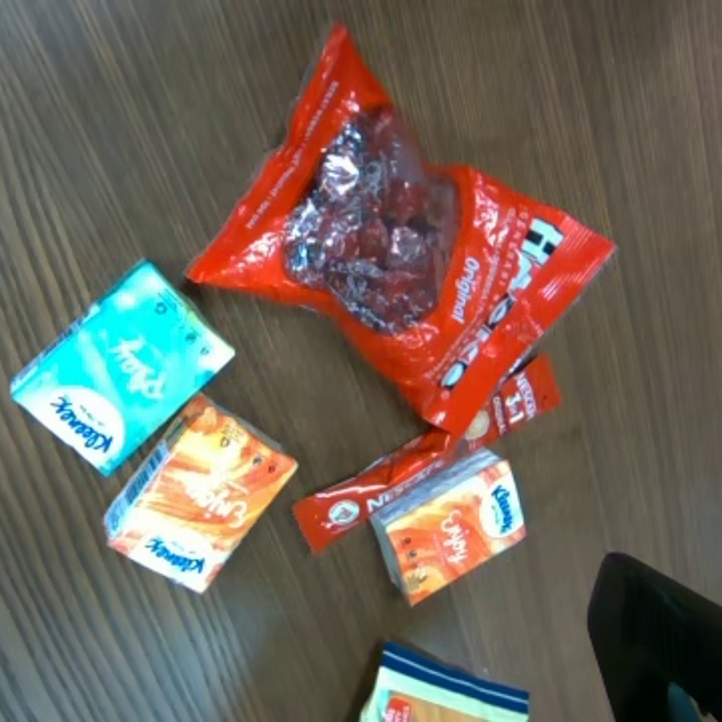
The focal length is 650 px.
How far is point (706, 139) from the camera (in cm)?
34.5
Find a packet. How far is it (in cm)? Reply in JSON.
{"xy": [197, 494], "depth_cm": 27.6}
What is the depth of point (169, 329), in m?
0.254
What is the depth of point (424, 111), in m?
0.293
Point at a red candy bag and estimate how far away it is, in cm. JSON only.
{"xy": [380, 239], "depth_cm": 26.3}
